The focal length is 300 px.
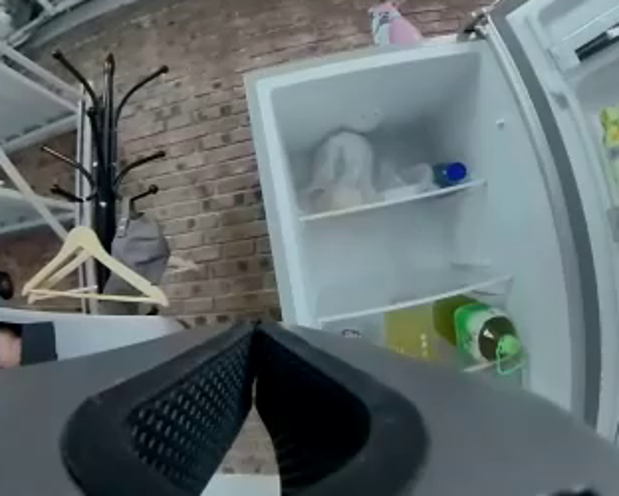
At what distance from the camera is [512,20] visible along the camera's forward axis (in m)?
0.358

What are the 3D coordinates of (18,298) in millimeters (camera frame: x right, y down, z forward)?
(-1318, 330, 1047)

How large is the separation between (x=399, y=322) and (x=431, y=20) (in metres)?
1.147

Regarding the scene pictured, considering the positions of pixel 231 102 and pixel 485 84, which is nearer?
pixel 485 84

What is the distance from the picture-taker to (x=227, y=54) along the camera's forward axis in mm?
999

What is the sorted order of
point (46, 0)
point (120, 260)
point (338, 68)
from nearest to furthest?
point (338, 68)
point (120, 260)
point (46, 0)

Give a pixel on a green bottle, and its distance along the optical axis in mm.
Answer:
[481, 334], 592 mm

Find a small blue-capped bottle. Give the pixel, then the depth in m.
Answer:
(443, 177), 0.666 m

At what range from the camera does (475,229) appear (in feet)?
2.286

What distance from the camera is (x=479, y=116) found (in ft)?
1.768

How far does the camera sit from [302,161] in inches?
32.32

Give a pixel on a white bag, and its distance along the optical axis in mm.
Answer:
[340,169], 706 mm

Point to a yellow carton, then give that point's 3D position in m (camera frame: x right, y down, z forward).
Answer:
(421,334), at (0.233, 0.184, 0.637)

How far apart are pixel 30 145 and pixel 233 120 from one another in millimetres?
1081

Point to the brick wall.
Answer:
[201,84]

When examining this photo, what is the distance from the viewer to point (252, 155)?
1.007 meters

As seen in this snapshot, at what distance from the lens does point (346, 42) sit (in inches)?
38.85

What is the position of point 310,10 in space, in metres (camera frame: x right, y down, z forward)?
(0.038, -0.960, 0.986)

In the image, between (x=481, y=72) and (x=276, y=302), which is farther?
(x=276, y=302)

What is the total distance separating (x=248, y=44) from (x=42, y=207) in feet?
3.234

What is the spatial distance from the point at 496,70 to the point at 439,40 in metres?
0.117

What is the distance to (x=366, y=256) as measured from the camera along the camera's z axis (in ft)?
2.904
